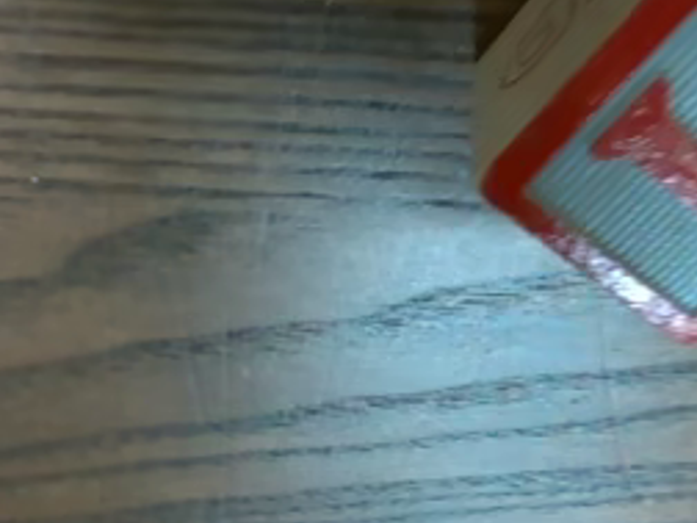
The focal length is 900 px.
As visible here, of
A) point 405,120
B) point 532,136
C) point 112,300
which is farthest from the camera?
point 112,300

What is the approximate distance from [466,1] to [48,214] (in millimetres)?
63

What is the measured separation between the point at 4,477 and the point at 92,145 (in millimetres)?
67

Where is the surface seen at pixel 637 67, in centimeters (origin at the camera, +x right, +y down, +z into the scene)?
(2.4, -1.6, 7.3)

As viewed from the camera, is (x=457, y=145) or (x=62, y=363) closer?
(x=457, y=145)

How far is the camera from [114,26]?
11.0 centimetres

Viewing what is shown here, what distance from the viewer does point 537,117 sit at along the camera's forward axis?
0.077 meters

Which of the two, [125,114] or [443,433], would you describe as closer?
[125,114]

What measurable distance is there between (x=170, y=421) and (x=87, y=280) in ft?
0.089

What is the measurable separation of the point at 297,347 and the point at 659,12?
7.7 centimetres

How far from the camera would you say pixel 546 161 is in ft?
0.256

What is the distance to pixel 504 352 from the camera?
0.420ft

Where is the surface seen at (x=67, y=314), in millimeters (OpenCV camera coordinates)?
(-40, 8, 135)

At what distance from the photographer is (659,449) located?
134mm

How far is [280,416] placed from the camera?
140mm

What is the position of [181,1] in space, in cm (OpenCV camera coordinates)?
(-1.9, -3.0, 10.7)

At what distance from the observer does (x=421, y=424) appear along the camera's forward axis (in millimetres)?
138

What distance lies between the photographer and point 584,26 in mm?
79

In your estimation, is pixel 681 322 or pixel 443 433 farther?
pixel 443 433

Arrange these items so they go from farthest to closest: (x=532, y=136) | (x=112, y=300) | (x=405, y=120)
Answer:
(x=112, y=300)
(x=405, y=120)
(x=532, y=136)

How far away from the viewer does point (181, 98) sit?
114mm

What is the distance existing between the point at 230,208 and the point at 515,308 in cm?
4.1
